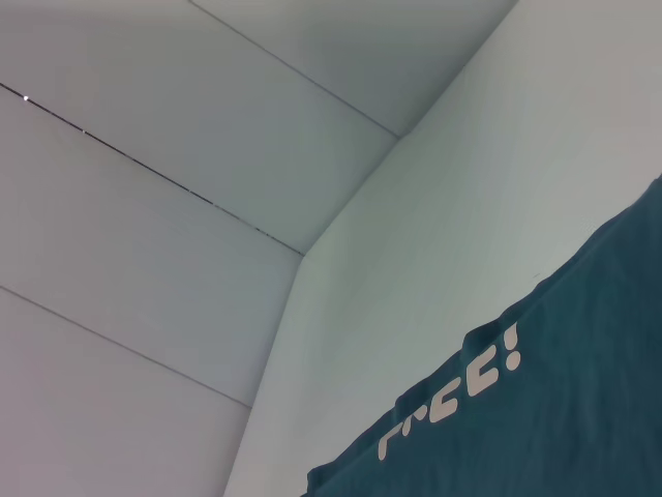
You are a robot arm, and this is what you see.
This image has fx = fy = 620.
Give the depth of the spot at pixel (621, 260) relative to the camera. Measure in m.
Roughly 0.410m from the viewpoint.
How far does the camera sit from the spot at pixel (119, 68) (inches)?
About 42.8in from the camera.
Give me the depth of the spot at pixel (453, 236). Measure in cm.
Close to 69.0cm.
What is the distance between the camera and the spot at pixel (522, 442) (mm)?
The camera is 408mm from the spot at pixel (522, 442).
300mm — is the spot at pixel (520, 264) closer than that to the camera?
no
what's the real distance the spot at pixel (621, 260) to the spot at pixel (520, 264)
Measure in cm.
I get 12.2cm.
